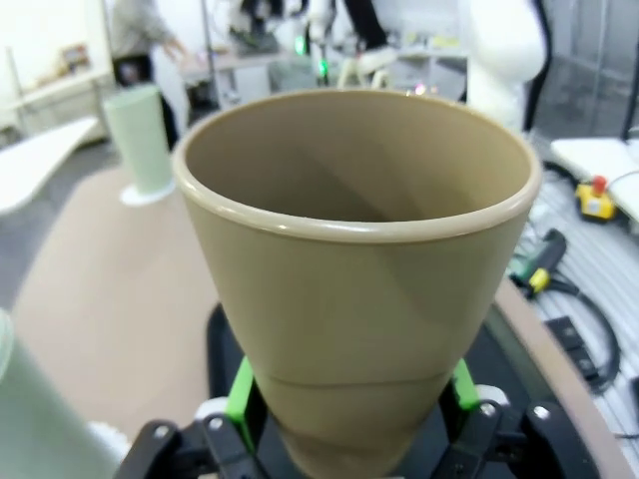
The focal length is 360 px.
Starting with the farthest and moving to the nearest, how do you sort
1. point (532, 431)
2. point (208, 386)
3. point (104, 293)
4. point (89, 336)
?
point (104, 293) → point (89, 336) → point (208, 386) → point (532, 431)

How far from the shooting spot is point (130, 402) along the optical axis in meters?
0.265

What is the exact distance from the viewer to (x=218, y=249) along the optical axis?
0.205ft

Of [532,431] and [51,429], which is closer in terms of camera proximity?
[532,431]

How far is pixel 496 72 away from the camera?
19.27 inches

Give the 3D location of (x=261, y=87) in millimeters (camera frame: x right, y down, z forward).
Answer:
(-429, -1126, 2397)

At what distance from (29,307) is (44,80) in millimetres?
3747

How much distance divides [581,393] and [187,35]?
9.824ft

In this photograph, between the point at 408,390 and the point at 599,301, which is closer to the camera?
the point at 408,390

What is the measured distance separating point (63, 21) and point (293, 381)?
4.489 meters

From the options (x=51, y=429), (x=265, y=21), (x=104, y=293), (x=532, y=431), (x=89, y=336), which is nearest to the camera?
(x=532, y=431)

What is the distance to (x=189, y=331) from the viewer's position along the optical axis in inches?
12.91

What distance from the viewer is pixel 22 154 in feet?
2.875

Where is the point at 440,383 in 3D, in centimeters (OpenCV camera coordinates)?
(3.1, 3.6, 8.8)

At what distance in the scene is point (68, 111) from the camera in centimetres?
255.3

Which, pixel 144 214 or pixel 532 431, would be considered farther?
pixel 144 214

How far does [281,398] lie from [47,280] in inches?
18.23

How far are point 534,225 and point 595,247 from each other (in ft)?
0.552

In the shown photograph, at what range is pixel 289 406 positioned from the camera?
0.312 feet

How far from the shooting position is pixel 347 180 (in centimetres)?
11.6

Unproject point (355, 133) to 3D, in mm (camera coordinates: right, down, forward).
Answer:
(11, -35, 108)

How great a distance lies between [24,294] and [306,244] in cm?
51.4

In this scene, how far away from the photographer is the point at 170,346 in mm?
314
